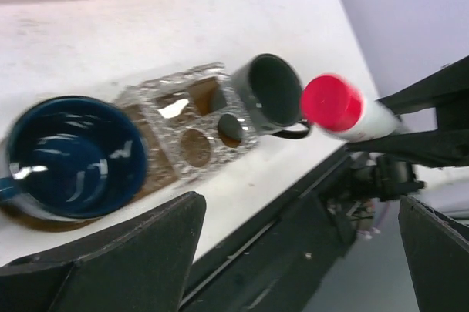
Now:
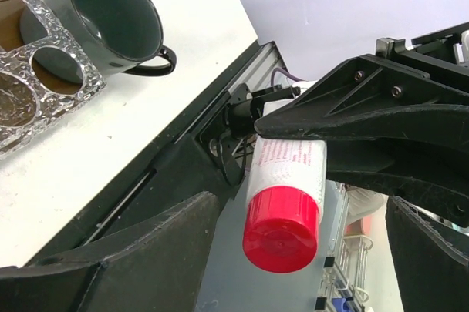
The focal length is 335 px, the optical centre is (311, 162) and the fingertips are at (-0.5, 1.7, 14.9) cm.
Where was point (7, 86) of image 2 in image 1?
[194, 139]
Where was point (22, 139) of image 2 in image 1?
[200, 177]
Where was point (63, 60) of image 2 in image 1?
[234, 123]
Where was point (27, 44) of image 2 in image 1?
[215, 111]
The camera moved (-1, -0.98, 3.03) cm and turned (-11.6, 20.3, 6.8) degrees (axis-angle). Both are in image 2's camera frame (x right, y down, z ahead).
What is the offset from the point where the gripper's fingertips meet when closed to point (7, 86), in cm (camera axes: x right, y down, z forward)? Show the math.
Same point in image 1: (194, 139)
Lens distortion: too large to triangulate
Depth ≈ 21.8 cm
Right of the camera ≈ -20.1 cm
Down from the camera ≈ -5.0 cm
Offset = (right, down, depth) - fingertips = (-20.1, -5.0, 21.8) - (-0.5, 1.7, 14.9) = (-19.6, -6.7, 6.9) cm
Between the fingers? no
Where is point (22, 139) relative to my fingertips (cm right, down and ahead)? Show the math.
Same point in image 1: (200, 177)
Lens distortion: too large to triangulate
Depth ≈ 21.9 cm
Right of the camera ≈ -19.2 cm
Down from the camera ≈ -1.6 cm
Offset = (right, down, depth) - fingertips = (-19.2, -1.6, 21.9) - (-0.5, 1.7, 14.9) = (-18.7, -3.3, 7.0) cm
Between the fingers? no
